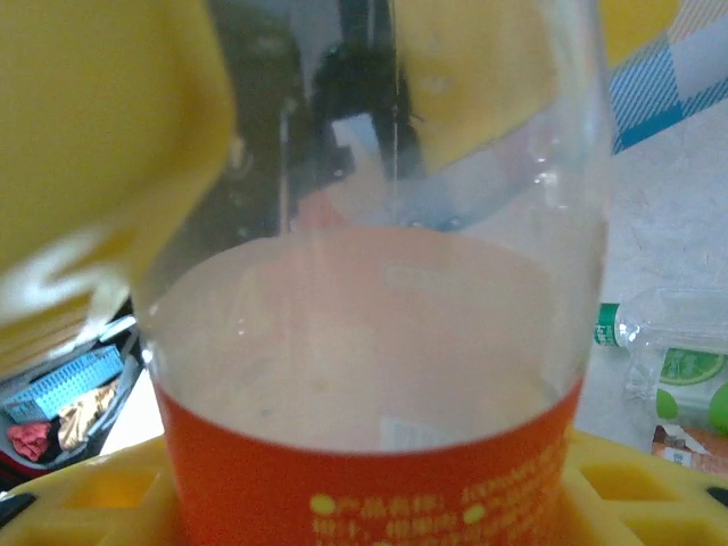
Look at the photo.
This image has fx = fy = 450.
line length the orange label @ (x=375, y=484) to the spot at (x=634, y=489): 49 mm
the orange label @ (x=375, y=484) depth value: 47 mm
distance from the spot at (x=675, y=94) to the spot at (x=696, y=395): 534 mm
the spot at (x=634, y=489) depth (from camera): 70 mm
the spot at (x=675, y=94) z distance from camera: 642 mm
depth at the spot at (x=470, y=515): 49 mm
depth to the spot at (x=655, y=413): 310 mm
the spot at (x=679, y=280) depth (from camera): 432 mm
